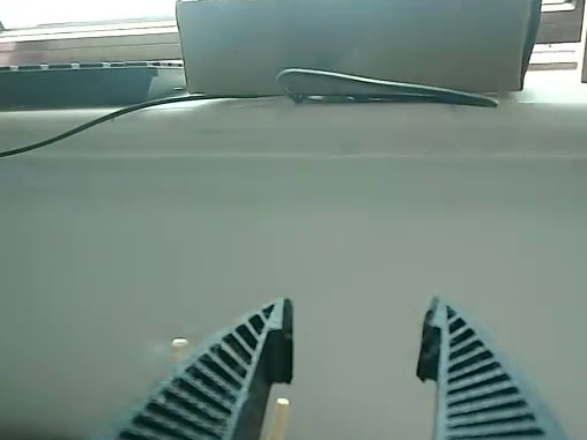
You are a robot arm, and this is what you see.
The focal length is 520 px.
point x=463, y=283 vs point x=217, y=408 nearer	point x=217, y=408
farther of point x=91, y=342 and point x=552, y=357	point x=91, y=342
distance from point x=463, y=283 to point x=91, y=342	27.9 centimeters
